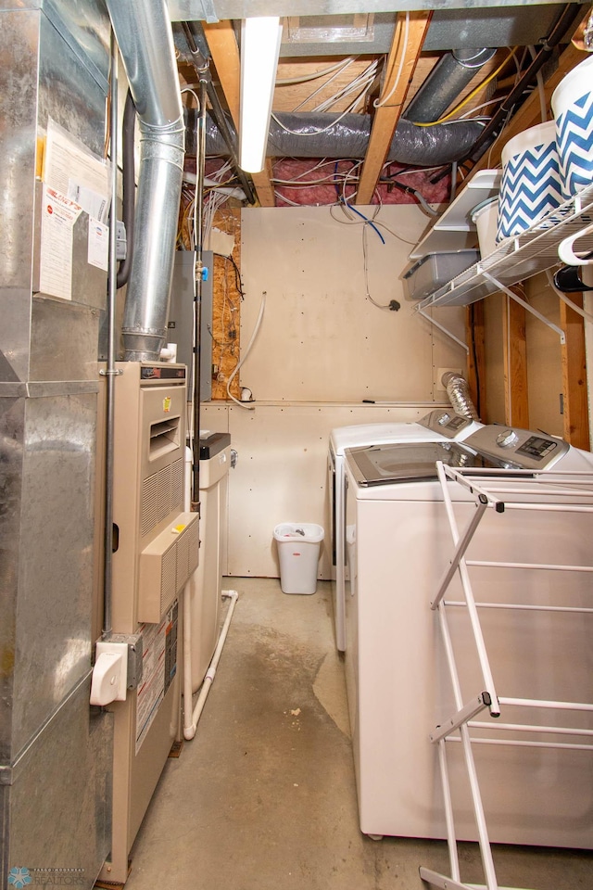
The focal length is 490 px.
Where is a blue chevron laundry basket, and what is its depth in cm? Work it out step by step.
Position in the image: (528, 180)
Edges: (510, 236), (543, 123)
Apparent size = √((543 − 510)² + (236 − 123)²) = 118 px
Actual size ≈ 32.4 cm
Distance from the camera = focal length × actual size / apparent size = 490 × 32.4 / 118 = 134.5 cm
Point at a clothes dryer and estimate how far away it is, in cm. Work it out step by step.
Position in the image: (336, 475)
Edges: (336, 645), (436, 408)
Apparent size = √((436 − 336)² + (645 − 408)²) = 257 px
Actual size ≈ 116.3 cm
Distance from the camera = focal length × actual size / apparent size = 490 × 116.3 / 257 = 221.7 cm
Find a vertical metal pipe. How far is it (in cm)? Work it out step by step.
Position in the image: (112, 336)
Edges: (107, 632), (112, 30)
Apparent size = √((112 − 107)² + (632 − 30)²) = 602 px
Actual size ≈ 149.1 cm
Distance from the camera = focal length × actual size / apparent size = 490 × 149.1 / 602 = 121.4 cm
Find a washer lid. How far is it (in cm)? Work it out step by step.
Position in the image: (412, 462)
Edges: (349, 465), (516, 464)
Apparent size = √((516 − 349)² + (465 − 464)²) = 167 px
Actual size ≈ 54.6 cm
Distance from the camera = focal length × actual size / apparent size = 490 × 54.6 / 167 = 160.2 cm
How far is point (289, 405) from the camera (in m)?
2.766
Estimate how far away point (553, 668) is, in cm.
129.7
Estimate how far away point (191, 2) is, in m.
1.295
